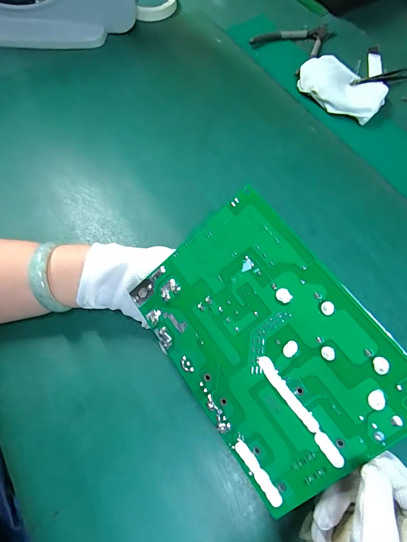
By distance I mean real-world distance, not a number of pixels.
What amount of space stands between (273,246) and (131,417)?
208 millimetres

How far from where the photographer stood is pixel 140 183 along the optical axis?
1.312 feet

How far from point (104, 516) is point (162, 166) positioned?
14.70 inches

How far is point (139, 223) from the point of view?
38.3cm

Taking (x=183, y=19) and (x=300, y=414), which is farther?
(x=183, y=19)

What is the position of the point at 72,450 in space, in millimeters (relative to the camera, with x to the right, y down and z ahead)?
(-118, 161, 280)

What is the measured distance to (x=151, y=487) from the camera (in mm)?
274

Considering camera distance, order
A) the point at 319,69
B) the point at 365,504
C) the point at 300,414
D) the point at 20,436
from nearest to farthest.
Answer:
the point at 365,504 < the point at 300,414 < the point at 20,436 < the point at 319,69

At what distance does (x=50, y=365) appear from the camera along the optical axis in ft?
1.015

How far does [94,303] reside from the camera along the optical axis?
0.301 m

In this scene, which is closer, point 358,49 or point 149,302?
point 149,302

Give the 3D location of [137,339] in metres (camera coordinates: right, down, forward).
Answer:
(-0.068, 0.071, 0.322)

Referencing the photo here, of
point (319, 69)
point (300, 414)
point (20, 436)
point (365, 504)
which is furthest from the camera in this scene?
point (319, 69)

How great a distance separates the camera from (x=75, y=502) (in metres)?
0.265

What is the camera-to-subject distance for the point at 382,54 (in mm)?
520

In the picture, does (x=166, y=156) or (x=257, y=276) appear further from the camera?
(x=166, y=156)

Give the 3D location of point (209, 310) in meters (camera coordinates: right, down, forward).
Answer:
(0.005, 0.031, 0.247)

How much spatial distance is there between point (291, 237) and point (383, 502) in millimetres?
171

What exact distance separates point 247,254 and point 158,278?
0.257ft

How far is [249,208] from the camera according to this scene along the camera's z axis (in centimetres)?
24.7

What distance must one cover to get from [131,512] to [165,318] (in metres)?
0.169

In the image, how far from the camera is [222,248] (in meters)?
0.251
